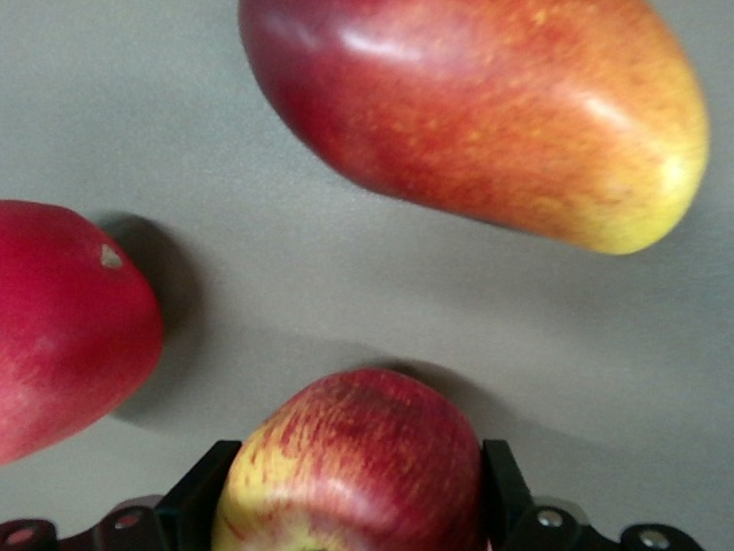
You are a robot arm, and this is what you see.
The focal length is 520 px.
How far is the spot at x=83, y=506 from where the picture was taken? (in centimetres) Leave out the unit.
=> 21.8
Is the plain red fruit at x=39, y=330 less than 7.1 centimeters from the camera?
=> Nope.
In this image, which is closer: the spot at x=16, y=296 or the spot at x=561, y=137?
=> spot at x=561, y=137
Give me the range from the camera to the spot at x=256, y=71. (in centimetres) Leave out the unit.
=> 12.8
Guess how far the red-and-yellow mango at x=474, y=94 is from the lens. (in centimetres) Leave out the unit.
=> 10.5
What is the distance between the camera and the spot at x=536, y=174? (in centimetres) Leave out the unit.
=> 11.2
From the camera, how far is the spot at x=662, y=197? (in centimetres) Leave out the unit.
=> 11.1
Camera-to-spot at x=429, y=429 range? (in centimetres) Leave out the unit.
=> 12.4
